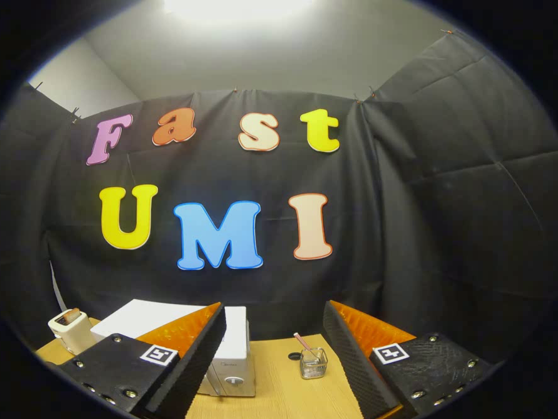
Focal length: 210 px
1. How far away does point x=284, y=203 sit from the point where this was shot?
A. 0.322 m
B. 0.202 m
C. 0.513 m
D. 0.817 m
D
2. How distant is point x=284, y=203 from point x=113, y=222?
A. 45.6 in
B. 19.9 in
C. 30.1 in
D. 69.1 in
C
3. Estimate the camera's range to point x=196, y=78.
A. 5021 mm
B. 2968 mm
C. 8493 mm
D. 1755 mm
D
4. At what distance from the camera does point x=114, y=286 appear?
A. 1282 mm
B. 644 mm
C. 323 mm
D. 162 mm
B
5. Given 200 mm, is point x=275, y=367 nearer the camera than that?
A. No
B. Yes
A
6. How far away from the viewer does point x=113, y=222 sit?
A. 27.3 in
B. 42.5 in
A
